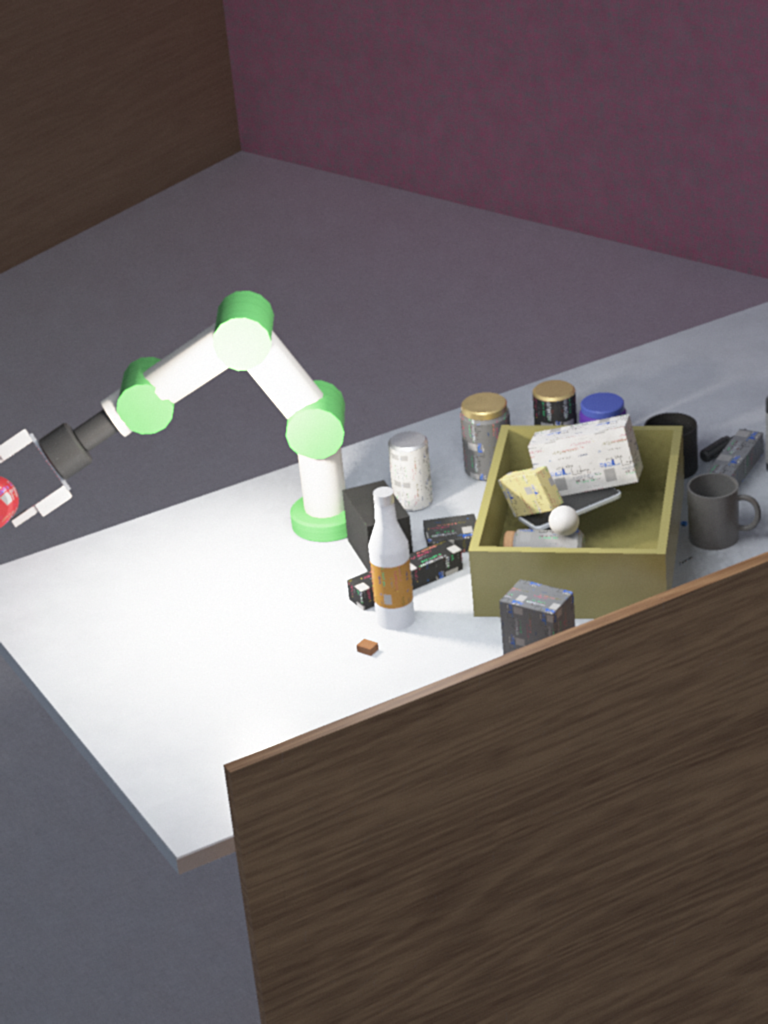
distance camera the spot at pixel 2,486
I need it in feet. No need to be exact. 13
How far is the mug near 716,511 from me, looking through this camera? I need it in feet. No need to be exact. 13
I'd like the distance from the camera to the can near 410,470. I need it in feet. No need to be exact. 13
Estimate depth: the spot at pixel 319,371. I need it in feet. No need to be exact. 22
Distance from the mug near 716,511 to the block near 367,647? I need it in feet. No need to be exact. 2
